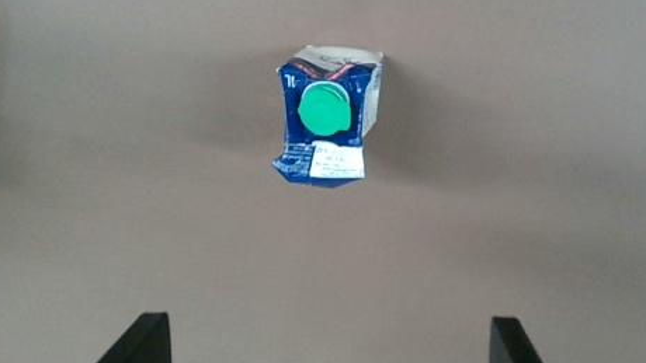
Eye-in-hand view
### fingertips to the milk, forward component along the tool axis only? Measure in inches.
7.3 inches

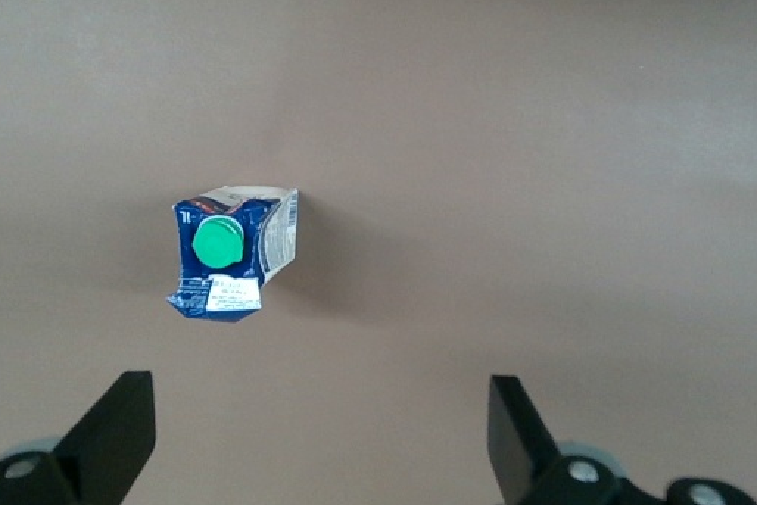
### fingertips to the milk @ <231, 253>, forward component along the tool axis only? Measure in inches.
8.0 inches

